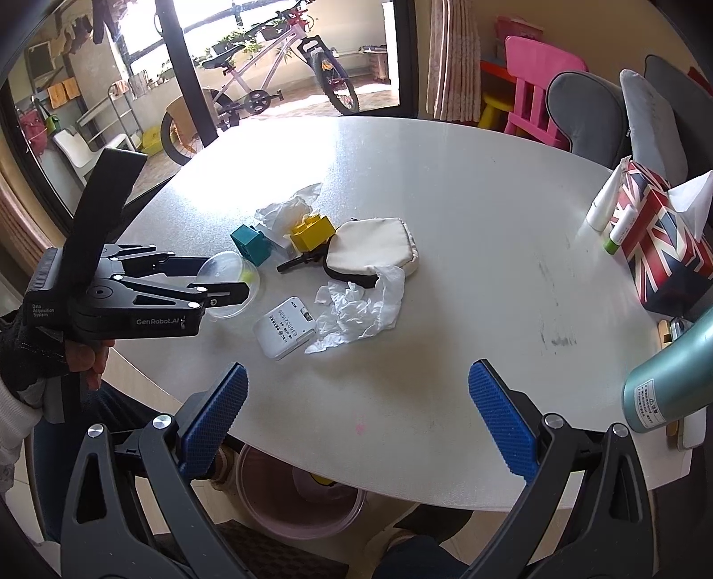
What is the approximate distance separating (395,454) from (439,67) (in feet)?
4.74

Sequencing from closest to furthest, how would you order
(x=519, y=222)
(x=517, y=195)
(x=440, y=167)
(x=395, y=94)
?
(x=519, y=222) < (x=517, y=195) < (x=440, y=167) < (x=395, y=94)

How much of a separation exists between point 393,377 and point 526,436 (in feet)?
0.42

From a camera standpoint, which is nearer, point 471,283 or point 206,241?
point 471,283

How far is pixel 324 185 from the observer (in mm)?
329

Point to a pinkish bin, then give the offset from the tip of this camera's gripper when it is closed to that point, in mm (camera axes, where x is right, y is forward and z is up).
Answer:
(303,503), offset (-113, 309, -414)

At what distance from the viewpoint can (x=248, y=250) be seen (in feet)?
0.80

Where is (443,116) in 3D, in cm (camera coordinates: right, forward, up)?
(43.2, 112.2, 86.1)

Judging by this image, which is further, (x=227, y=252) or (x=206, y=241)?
(x=206, y=241)

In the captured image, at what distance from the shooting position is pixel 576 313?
19.2 cm

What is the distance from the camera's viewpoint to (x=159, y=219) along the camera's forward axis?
355mm

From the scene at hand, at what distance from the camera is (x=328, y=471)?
15.4 centimetres

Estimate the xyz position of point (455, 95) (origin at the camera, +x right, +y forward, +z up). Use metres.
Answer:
(0.473, 1.014, 0.924)

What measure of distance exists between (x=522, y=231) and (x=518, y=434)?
0.25 metres

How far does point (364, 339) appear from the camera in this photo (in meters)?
0.21

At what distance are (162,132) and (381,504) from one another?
1930 millimetres

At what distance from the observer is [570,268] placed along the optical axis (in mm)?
219

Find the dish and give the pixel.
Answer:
(229, 278)

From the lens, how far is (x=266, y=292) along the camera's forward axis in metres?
0.24
